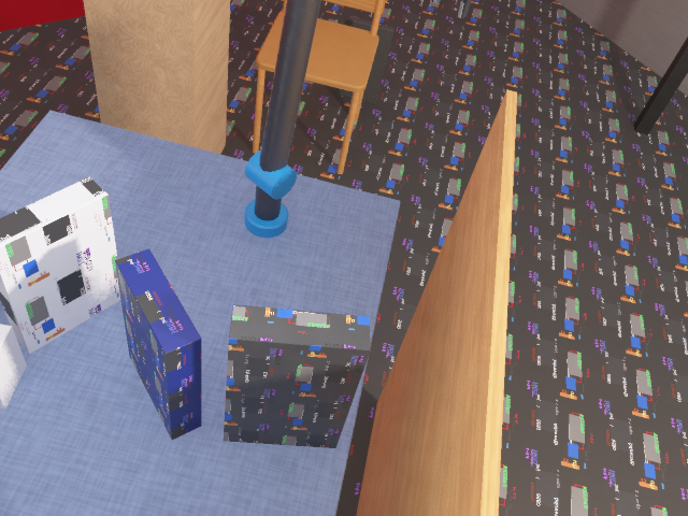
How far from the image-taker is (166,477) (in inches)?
41.21

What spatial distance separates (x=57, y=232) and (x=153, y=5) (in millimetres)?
1291

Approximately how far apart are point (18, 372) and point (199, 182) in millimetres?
554

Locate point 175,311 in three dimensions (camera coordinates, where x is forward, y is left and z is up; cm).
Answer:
(93.2, 23.3, -7.4)

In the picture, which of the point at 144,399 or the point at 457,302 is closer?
the point at 144,399

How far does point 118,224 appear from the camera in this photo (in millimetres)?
1357

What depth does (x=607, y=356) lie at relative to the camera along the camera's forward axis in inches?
99.19

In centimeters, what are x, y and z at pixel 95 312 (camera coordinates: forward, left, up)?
(120.6, 44.7, -9.7)

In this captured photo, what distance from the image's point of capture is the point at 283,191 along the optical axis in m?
1.317

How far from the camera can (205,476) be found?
105.8 centimetres

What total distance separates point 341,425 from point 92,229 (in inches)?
19.67

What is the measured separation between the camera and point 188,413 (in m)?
1.050

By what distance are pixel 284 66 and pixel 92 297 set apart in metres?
0.519

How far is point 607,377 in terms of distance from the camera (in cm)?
245.6

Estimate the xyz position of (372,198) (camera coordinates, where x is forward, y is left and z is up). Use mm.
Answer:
(1523, -65, 135)

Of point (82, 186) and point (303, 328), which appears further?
point (82, 186)

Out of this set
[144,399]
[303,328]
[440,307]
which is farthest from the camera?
[440,307]

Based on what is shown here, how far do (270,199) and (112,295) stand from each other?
1.145 feet

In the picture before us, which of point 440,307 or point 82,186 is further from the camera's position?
point 440,307

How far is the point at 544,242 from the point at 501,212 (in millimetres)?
1898

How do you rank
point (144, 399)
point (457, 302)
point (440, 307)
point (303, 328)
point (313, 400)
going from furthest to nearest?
1. point (440, 307)
2. point (457, 302)
3. point (144, 399)
4. point (313, 400)
5. point (303, 328)

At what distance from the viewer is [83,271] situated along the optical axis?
3.645 feet

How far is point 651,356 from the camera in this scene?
100.53 inches
